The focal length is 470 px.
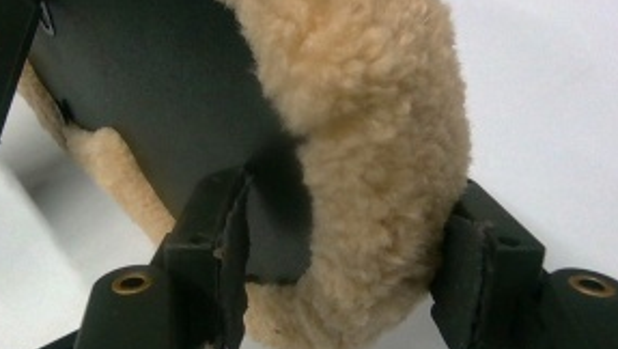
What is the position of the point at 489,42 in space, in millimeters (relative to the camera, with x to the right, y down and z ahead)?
(88, -64, 233)

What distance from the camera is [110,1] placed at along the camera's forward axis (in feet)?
0.36

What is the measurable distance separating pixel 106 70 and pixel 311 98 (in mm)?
101

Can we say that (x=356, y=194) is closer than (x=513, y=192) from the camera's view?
Yes

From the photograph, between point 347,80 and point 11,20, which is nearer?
point 347,80

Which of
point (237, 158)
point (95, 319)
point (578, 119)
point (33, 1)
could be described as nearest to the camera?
point (95, 319)

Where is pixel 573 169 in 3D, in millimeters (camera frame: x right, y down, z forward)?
(103, -2, 187)

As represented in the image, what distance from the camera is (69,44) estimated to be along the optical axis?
0.527ft

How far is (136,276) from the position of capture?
0.07 meters

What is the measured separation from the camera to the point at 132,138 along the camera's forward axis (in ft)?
0.55

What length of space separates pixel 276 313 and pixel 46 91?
0.534ft

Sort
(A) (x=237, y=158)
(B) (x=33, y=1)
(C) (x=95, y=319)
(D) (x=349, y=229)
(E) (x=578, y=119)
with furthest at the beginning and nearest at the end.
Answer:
1. (E) (x=578, y=119)
2. (B) (x=33, y=1)
3. (A) (x=237, y=158)
4. (D) (x=349, y=229)
5. (C) (x=95, y=319)

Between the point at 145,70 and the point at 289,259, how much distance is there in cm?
6.1

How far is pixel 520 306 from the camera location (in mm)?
77

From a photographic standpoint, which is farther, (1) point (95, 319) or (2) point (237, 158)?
(2) point (237, 158)

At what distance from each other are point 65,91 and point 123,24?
95mm

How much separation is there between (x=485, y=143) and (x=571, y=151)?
1.30 inches

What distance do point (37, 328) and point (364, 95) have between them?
5.90 inches

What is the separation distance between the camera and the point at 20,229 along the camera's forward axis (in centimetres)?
18.2

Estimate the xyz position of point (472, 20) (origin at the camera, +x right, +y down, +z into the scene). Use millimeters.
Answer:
(83, -78, 243)

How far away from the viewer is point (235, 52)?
8.4 cm

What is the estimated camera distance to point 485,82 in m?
0.22

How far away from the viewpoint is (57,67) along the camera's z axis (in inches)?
7.17
